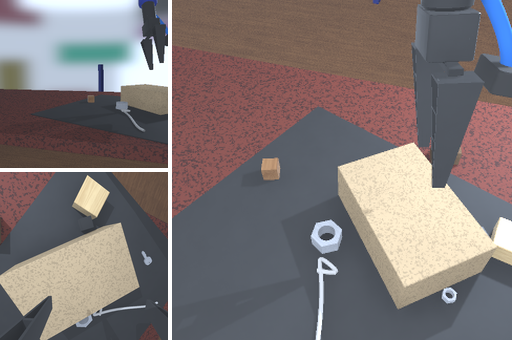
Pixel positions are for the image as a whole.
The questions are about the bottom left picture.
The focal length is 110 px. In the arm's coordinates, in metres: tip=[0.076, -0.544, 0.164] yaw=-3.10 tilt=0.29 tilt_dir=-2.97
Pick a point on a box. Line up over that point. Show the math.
Box: pixel (74, 277)
Going straight down, the gripper lands at: (80, 275)
Error right in the image ≈ -0.011 m
Error up in the image ≈ -0.004 m
Image right, in the arm's axes = (cos(yaw), sin(yaw)) = (cos(-3.10), sin(-3.10)) = (-0.999, -0.042)
Image up, in the arm's axes = (-sin(yaw), cos(yaw)) = (0.042, -0.999)
Move = error right * image right + error up * image up = -0.011 * (-0.999, -0.042) + (-0.004) * (0.042, -0.999) = (0.011, 0.004) m
Target = tip + move = (0.076, -0.544) + (0.011, 0.004) = (0.087, -0.540) m
Length of the move = sqrt(0.011^2 + 0.004^2) = 0.012 m
Lined up to begin with (within 0.02 m)? 0.012 < 0.02, so yes
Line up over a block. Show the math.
Block: pixel (85, 223)
Going straight down, the gripper lands at: (80, 275)
Error right in the image ≈ 0.020 m
Error up in the image ≈ 0.084 m
Image right, in the arm's axes = (cos(yaw), sin(yaw)) = (cos(-3.10), sin(-3.10)) = (-0.999, -0.042)
Image up, in the arm's axes = (-sin(yaw), cos(yaw)) = (0.042, -0.999)
Move = error right * image right + error up * image up = 0.020 * (-0.999, -0.042) + 0.084 * (0.042, -0.999) = (-0.016, -0.085) m
Target = tip + move = (0.076, -0.544) + (-0.016, -0.085) = (0.060, -0.629) m
Length of the move = sqrt((-0.016)^2 + (-0.085)^2) = 0.086 m
Lined up to begin with (within 0.02 m)? 0.086 >= 0.02, so no
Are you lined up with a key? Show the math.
Key: pixel (146, 259)
Going straight down, the gripper lands at: (80, 275)
Error right in the image ≈ 0.188 m
Error up in the image ≈ 0.004 m
Image right, in the arm's axes = (cos(yaw), sin(yaw)) = (cos(-3.10), sin(-3.10)) = (-0.999, -0.042)
Image up, in the arm's axes = (-sin(yaw), cos(yaw)) = (0.042, -0.999)
Move = error right * image right + error up * image up = 0.188 * (-0.999, -0.042) + 0.004 * (0.042, -0.999) = (-0.188, -0.012) m
Target = tip + move = (0.076, -0.544) + (-0.188, -0.012) = (-0.112, -0.556) m
Length of the move = sqrt((-0.188)^2 + (-0.012)^2) = 0.188 m
Lined up (within 0.02 m)? 0.188 >= 0.02, so no
